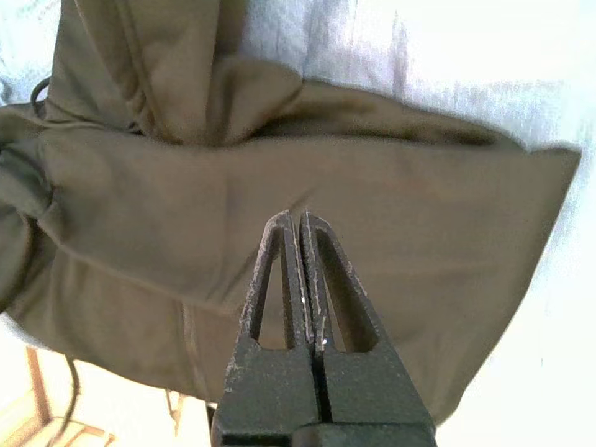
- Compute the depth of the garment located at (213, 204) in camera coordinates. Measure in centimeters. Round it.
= 37
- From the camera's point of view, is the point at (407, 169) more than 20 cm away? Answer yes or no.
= Yes
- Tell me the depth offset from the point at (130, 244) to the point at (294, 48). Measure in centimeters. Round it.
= -9
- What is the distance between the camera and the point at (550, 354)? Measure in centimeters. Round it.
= 33
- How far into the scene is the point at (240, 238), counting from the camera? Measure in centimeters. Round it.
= 37
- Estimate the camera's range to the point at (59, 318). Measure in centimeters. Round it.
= 48
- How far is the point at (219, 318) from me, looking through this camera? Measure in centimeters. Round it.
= 41
